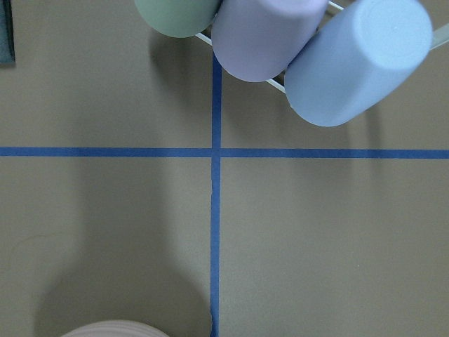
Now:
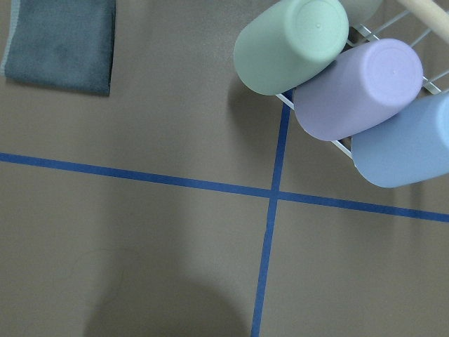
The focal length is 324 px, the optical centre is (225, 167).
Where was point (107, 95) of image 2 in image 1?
[13, 66]
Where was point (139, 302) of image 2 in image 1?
[86, 286]
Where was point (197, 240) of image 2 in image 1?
[138, 213]
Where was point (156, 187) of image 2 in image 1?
[84, 162]
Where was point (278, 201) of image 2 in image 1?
[222, 159]
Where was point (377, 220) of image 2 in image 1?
[332, 166]
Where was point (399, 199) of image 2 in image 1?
[355, 140]
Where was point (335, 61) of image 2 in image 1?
out of view
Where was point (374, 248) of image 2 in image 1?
[332, 196]
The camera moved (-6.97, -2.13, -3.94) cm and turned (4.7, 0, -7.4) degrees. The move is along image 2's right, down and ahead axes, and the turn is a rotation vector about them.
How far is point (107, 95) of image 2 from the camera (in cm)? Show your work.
Same point in image 1: (13, 66)
Lens distortion: small
Without the rotation = (13, 66) rotated by (-4.7, 0, 7.4) degrees = (31, 69)
Parallax in x = 31 − 107 = -76 px
Pixels from centre = 31 − 225 = -194 px
Depth = (focal length × move right − pixels from centre × move ahead) / parallax = (324 × (-6.97) − (-194) × (-3.94)) / (-76) = (-2258.28 − 764.36) / (-76) = -3022.64 / (-76) = 39.8 cm
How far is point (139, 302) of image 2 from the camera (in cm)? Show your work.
Same point in image 1: (86, 286)
Lens distortion: small
Without the rotation = (86, 286) rotated by (-4.7, 0, 7.4) degrees = (65, 297)
Parallax in x = 65 − 139 = -74 px
Pixels from centre = 65 − 225 = -160 px
Depth = (focal length × move right − pixels from centre × move ahead) / parallax = (324 × (-6.97) − (-160) × (-3.94)) / (-74) = (-2258.28 − 630.4) / (-74) = -2888.68 / (-74) = 39.0 cm
